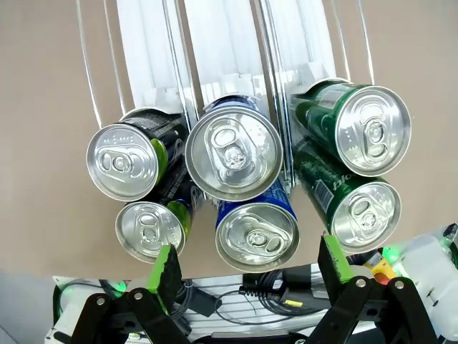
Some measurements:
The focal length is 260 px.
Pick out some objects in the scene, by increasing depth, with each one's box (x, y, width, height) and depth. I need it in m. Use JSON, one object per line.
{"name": "green soda can", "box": [291, 79, 120, 97], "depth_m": 0.124}
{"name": "blue soda can", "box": [185, 95, 98, 107], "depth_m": 0.134}
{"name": "green soda can", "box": [293, 137, 108, 116], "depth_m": 0.142}
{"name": "blue soda can", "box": [215, 180, 84, 92], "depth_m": 0.149}
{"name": "green soda can", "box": [115, 157, 88, 106], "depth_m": 0.170}

